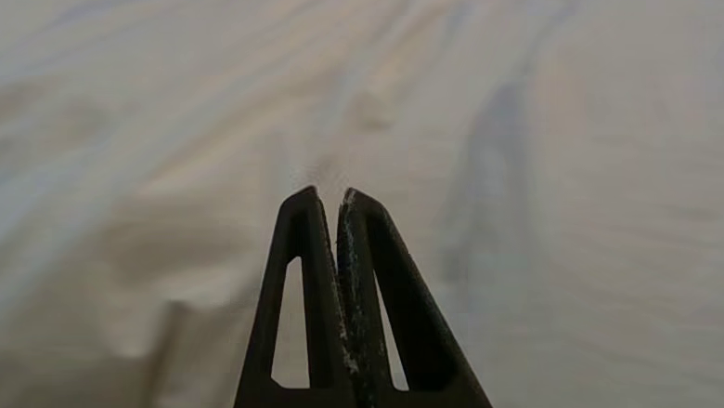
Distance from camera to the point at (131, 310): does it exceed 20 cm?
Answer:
Yes.
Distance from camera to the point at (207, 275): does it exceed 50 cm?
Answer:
No.
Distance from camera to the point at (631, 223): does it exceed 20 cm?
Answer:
Yes.
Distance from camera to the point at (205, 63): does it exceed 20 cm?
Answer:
Yes.
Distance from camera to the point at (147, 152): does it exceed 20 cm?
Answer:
Yes.
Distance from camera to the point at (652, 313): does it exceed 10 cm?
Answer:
Yes.
